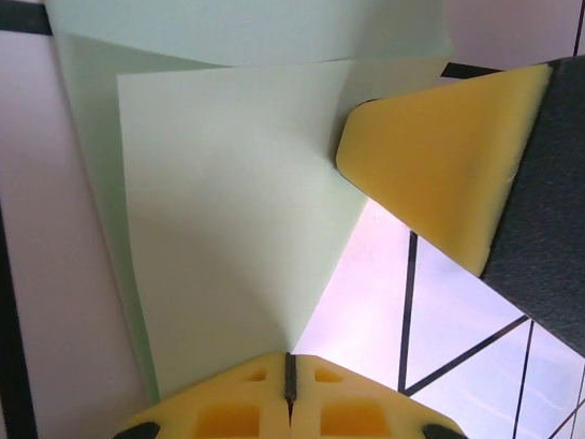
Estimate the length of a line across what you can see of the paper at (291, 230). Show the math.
Actual span ≈ 6.0 cm
Opposite edges: (280, 66), (299, 335)
Span in pixels = √((299 − 280)² + (335 − 66)²) = 270 px
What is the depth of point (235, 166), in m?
0.08
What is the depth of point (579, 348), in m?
0.07
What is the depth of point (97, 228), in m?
0.07
